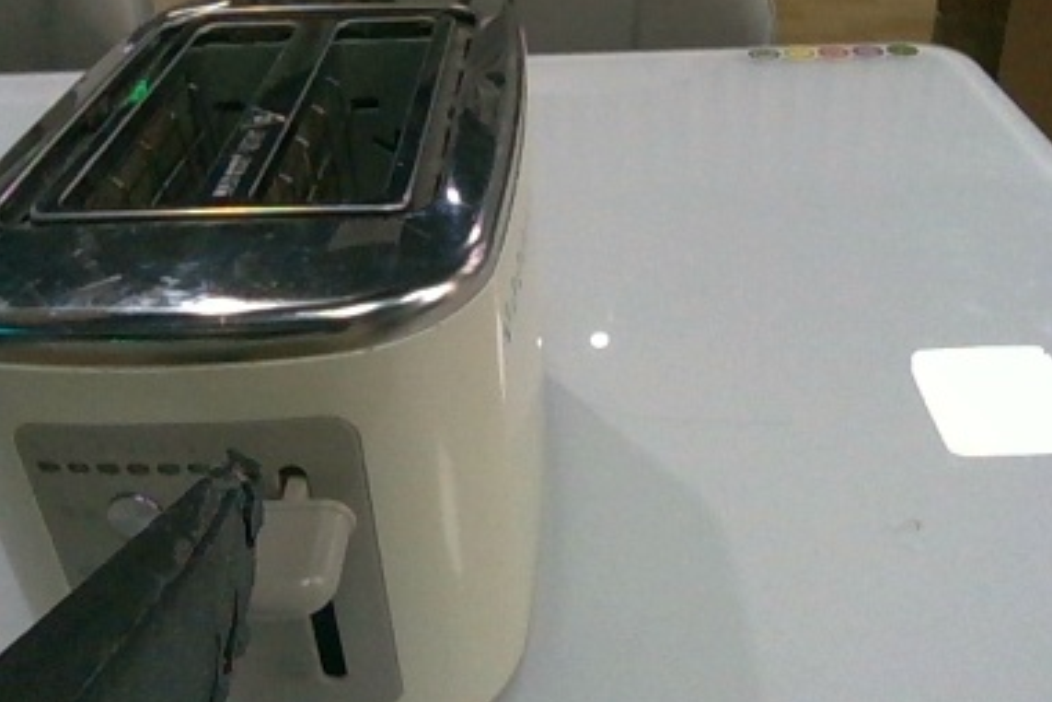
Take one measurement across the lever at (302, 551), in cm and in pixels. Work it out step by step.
True size ≈ 2.9 cm
Endpoints: (291, 621), (311, 501)
Size in the image = √((311 - 291)² + (621 - 501)²) = 122 px
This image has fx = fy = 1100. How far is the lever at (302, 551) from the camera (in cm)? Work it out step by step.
Depth = focal length × true size / size in the image = 1100 × 2.9 / 122 = 26.1 cm
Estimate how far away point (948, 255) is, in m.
0.616
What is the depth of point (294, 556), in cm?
25.3
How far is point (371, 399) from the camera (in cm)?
26.2
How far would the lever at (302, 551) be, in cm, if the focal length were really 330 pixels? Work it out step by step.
Depth = focal length × true size / size in the image = 330 × 2.9 / 122 = 7.8 cm
